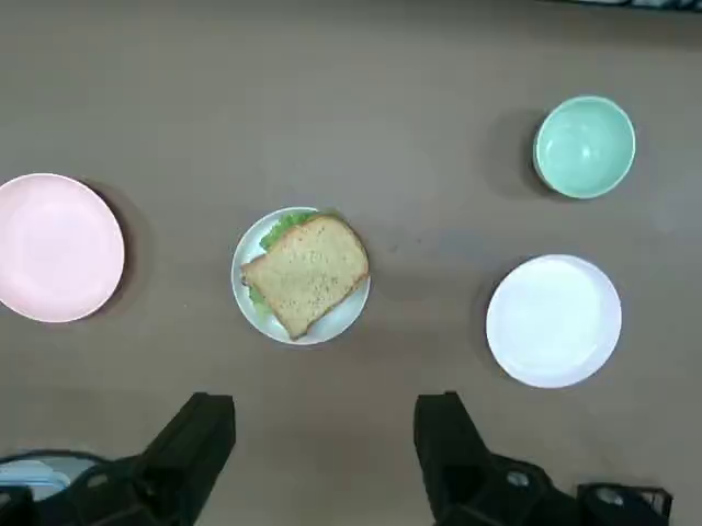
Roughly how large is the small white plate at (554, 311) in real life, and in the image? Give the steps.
Physical span ≈ 18.5 cm
Opposite edges: (505, 370), (603, 272)
Span in pixels = √((603 - 505)² + (370 - 272)²) = 139 px
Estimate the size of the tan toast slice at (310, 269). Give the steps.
Physical span ≈ 13.8 cm
Opposite edges: (268, 304), (355, 234)
Span in pixels = √((355 - 268)² + (304 - 234)²) = 112 px
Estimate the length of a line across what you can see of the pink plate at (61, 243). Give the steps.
Physical span ≈ 19.5 cm
Opposite edges: (61, 176), (61, 321)
Span in pixels = 321 - 176 = 145 px
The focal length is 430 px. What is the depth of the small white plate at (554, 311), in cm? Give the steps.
Depth = focal length × physical span / span in pixels = 430 × 18.5 / 139 = 57.2 cm
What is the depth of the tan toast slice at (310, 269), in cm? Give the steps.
Depth = focal length × physical span / span in pixels = 430 × 13.8 / 112 = 53.0 cm
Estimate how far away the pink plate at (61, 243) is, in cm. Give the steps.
Depth = focal length × physical span / span in pixels = 430 × 19.5 / 145 = 57.8 cm
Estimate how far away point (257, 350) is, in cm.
59.8
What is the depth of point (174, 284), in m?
0.588
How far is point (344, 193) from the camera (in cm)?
57.0
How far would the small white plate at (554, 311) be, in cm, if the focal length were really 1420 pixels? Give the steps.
Depth = focal length × physical span / span in pixels = 1420 × 18.5 / 139 = 189.0 cm
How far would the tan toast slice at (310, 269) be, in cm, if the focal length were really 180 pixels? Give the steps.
Depth = focal length × physical span / span in pixels = 180 × 13.8 / 112 = 22.2 cm
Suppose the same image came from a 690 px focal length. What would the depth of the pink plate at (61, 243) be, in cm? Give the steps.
Depth = focal length × physical span / span in pixels = 690 × 19.5 / 145 = 92.8 cm
